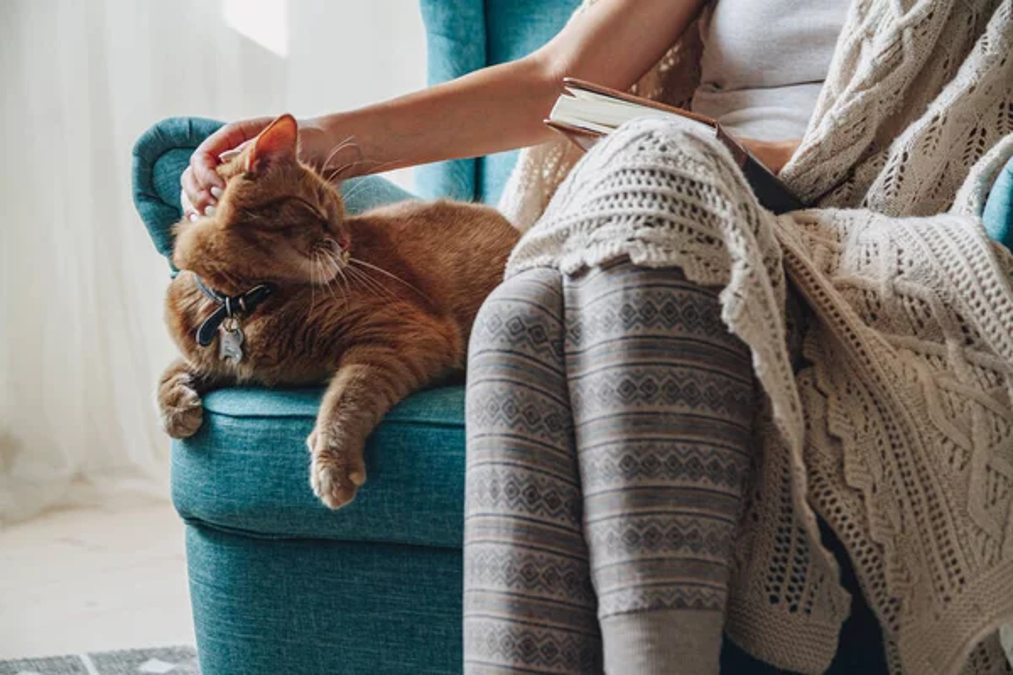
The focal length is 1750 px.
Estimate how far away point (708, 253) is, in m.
1.297
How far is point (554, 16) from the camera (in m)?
2.226
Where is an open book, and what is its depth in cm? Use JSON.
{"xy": [617, 108], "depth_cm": 150.5}
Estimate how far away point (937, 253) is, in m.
1.397
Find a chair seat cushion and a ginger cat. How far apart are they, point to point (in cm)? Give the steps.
Chair seat cushion: at (277, 471), depth ≈ 156.5 cm
Ginger cat: at (325, 301), depth ≈ 166.3 cm
Difference in the image plane ≈ 15.8 cm
Depth difference = 166.3 - 156.5 = 9.8 cm
Straight-line distance = sqrt(difference in the image plane^2 + depth difference^2) = sqrt(15.8^2 + 9.8^2) = 18.6 cm
